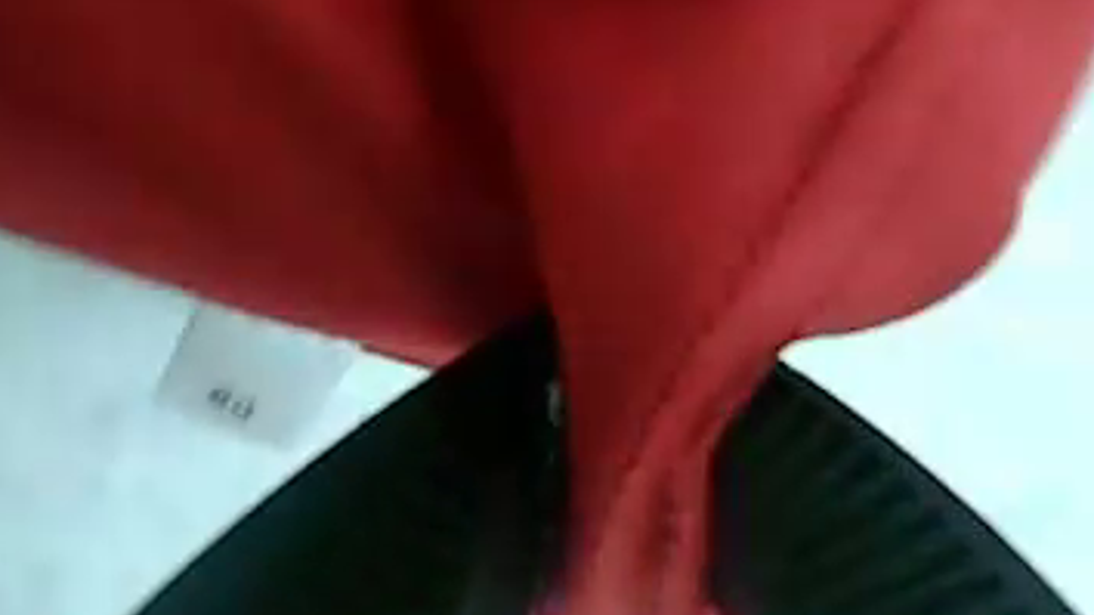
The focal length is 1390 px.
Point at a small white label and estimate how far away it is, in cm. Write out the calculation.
Position in the image: (248, 375)
Edges: (175, 351), (325, 401)
Span in the image = √((325 − 175)² + (401 − 351)²) = 158 px
Actual span ≈ 1.7 cm
Distance = focal length × actual span ÷ span in the image = 1390 × 1.7 ÷ 158 = 15.0 cm
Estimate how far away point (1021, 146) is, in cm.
13.2
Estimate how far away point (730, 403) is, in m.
0.123
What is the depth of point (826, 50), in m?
0.124
